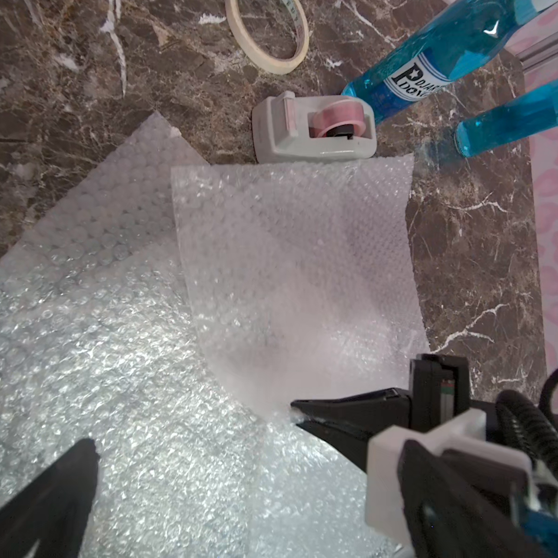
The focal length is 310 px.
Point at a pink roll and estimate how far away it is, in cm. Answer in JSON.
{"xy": [345, 111], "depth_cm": 27.1}
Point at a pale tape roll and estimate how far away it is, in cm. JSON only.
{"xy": [276, 66], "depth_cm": 29.9}
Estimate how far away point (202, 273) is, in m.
0.258
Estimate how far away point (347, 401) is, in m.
0.203
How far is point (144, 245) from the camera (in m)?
0.234
